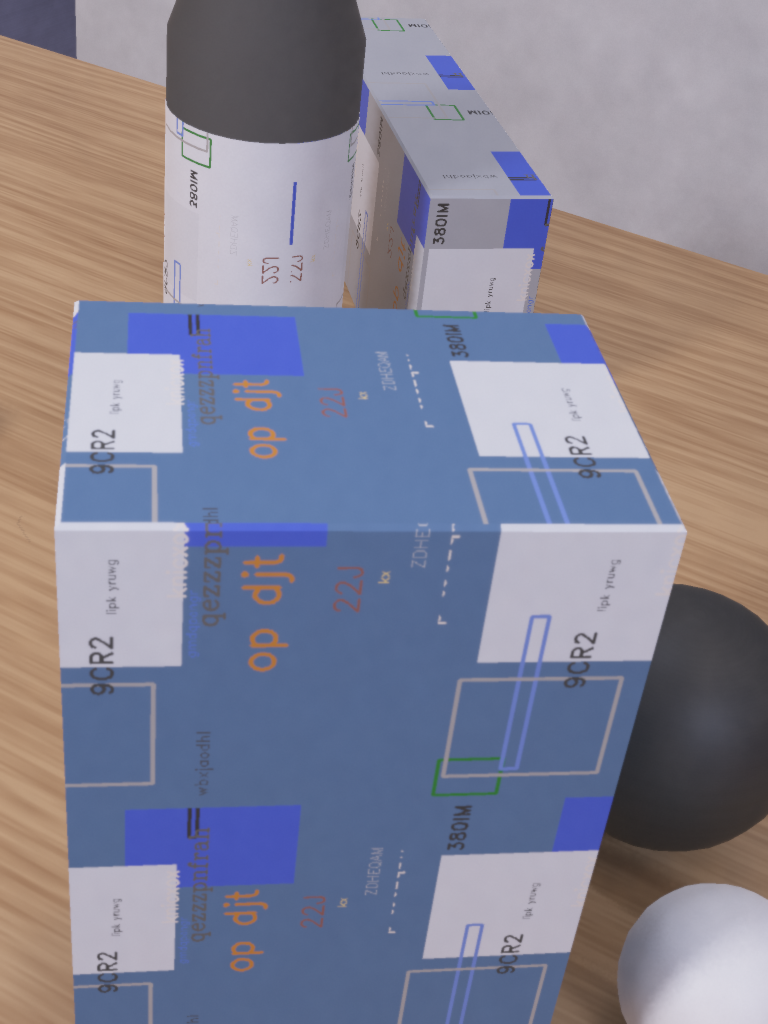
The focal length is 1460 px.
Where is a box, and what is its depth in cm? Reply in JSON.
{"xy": [344, 656], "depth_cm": 22.1}
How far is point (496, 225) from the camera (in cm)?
48.7
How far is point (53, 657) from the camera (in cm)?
41.0
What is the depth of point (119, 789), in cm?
23.2
